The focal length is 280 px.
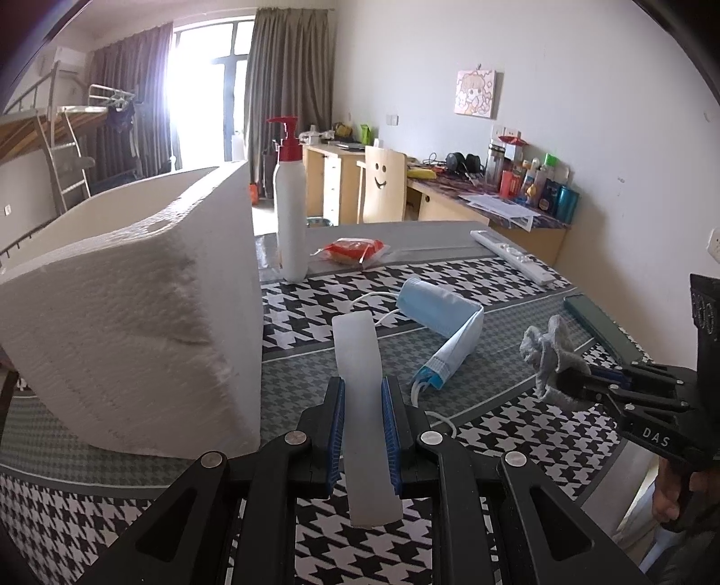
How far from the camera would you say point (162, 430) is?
0.402 ft

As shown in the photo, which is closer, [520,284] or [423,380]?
[423,380]

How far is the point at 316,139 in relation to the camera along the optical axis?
7.704 ft

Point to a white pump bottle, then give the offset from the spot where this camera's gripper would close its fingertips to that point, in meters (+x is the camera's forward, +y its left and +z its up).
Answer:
(291, 216), offset (0.155, 0.077, 0.141)

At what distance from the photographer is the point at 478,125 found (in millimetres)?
1164

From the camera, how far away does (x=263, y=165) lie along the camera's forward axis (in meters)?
2.875

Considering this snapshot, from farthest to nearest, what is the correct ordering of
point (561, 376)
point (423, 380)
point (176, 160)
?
point (176, 160), point (423, 380), point (561, 376)

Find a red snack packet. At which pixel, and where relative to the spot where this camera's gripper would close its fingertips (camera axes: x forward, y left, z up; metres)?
[353, 249], offset (0.244, 0.013, 0.122)

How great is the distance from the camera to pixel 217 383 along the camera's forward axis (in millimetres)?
111

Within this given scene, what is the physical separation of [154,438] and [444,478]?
0.172 meters

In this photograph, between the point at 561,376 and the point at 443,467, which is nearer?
the point at 443,467

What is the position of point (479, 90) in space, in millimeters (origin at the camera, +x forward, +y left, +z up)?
(1039, -633, 1209)

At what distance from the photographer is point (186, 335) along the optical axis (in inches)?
3.59

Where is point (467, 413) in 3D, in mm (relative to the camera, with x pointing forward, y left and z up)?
(209, -87, -83)

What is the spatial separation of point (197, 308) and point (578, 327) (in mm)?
441

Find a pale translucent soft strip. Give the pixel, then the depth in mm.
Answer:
(360,360), 137 mm

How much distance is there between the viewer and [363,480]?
108 millimetres

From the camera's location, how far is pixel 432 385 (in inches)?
9.07

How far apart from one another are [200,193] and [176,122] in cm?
389.1

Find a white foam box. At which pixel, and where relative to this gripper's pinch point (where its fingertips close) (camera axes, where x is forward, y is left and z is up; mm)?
(135, 306), offset (-56, 81, 37)

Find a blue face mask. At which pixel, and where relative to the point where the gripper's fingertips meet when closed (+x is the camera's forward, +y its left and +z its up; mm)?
[443,321], offset (142, -82, 27)

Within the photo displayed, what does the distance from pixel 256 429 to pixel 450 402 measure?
155mm
